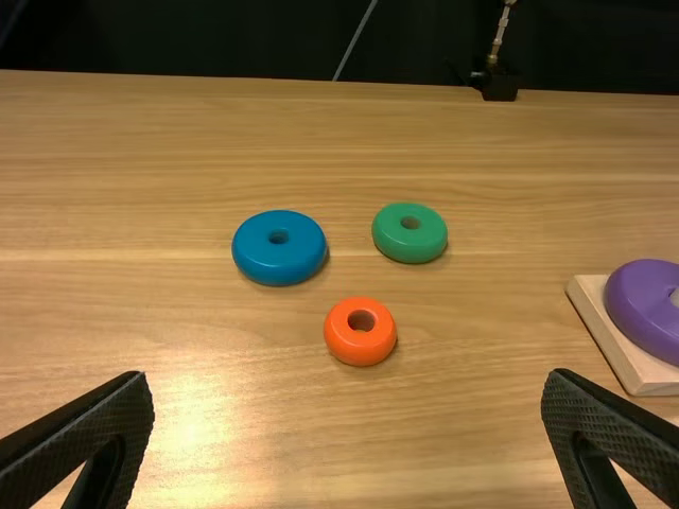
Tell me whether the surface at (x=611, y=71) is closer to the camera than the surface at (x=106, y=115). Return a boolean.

False

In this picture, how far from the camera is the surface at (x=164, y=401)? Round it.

22 cm

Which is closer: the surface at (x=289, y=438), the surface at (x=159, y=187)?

The surface at (x=289, y=438)

